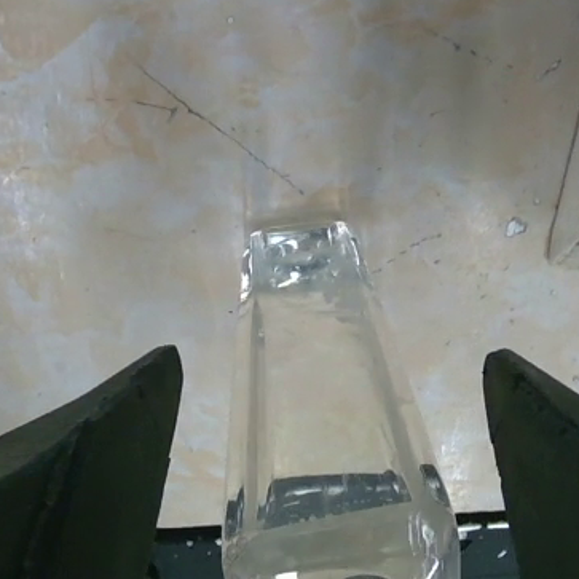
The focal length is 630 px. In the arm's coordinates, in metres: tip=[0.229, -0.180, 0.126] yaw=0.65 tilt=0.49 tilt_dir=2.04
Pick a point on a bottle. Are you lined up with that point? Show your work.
Bottle: at (342, 547)
Going straight down, the gripper lands at: (310, 229)
Error right in the image ≈ 0.000 m
Error up in the image ≈ -0.034 m
Image right, in the arm's axes = (cos(yaw), sin(yaw)) = (cos(0.65), sin(0.65)) = (0.796, 0.605)
Image up, in the arm's axes = (-sin(yaw), cos(yaw)) = (-0.605, 0.796)
Move = error right × image right + error up × image up = 0.000 × (0.796, 0.605) + (-0.034) × (-0.605, 0.796) = (0.021, -0.027) m
New position = tip + move = (0.229, -0.180) + (0.021, -0.027) = (0.250, -0.207) m
Distance to move = √(0.021² + (-0.027)²) = 0.034 m
Lined up (within 0.02 m)? 0.034 ≥ 0.02, so no
